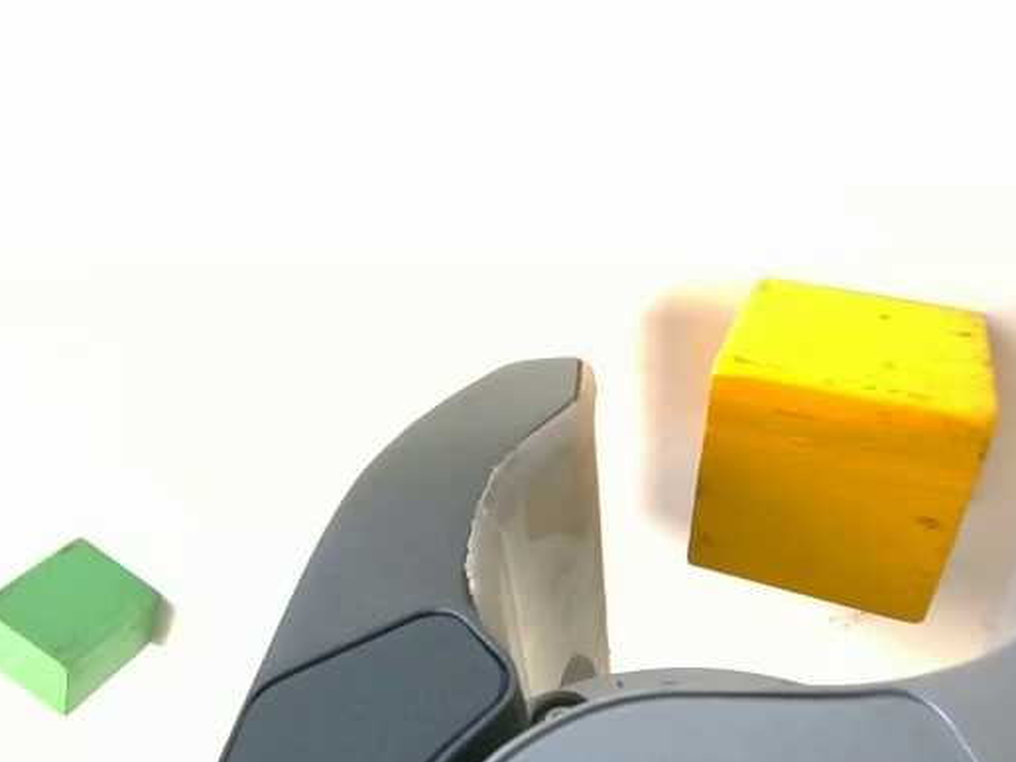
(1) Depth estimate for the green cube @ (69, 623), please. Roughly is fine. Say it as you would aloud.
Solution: Two hundred seventy-three millimetres
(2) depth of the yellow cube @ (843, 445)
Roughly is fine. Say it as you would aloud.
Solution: One hundred fifteen millimetres
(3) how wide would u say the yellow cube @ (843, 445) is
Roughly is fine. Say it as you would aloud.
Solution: Forty millimetres
